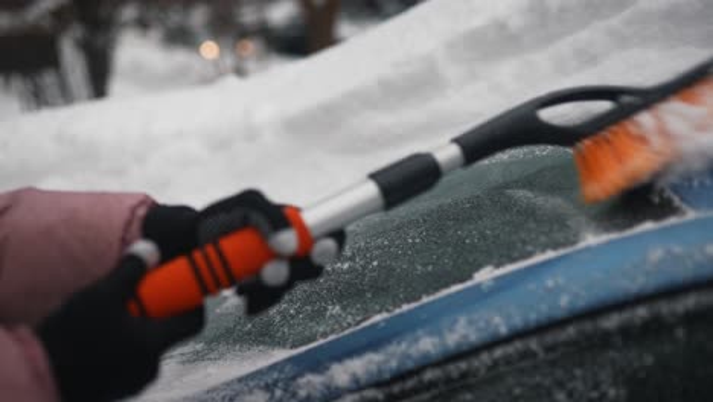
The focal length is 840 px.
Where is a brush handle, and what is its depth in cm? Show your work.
Pixel: (535, 125)
Endpoints: (460, 146), (645, 92)
Span in the image = √((645 - 460)² + (146 - 92)²) = 193 px
Real span ≈ 17.3 cm
Depth = focal length × real span / span in the image = 840 × 17.3 / 193 = 75.3 cm
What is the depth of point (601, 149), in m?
0.753
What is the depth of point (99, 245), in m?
0.701
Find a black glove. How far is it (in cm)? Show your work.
Pixel: (233, 221)
Endpoints: (148, 213), (322, 267)
Span in the image = √((322 - 148)² + (267 - 213)²) = 182 px
Real span ≈ 15.3 cm
Depth = focal length × real span / span in the image = 840 × 15.3 / 182 = 70.6 cm
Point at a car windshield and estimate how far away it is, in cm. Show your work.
Pixel: (434, 248)
Endpoints: (188, 358), (649, 189)
Span in the image = √((649 - 188)² + (358 - 189)²) = 491 px
Real span ≈ 46.8 cm
Depth = focal length × real span / span in the image = 840 × 46.8 / 491 = 80.1 cm
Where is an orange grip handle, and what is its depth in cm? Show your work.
Pixel: (209, 270)
Endpoints: (128, 308), (305, 226)
Span in the image = √((305 - 128)² + (308 - 226)²) = 195 px
Real span ≈ 15.6 cm
Depth = focal length × real span / span in the image = 840 × 15.6 / 195 = 67.2 cm
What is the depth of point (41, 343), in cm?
63.5
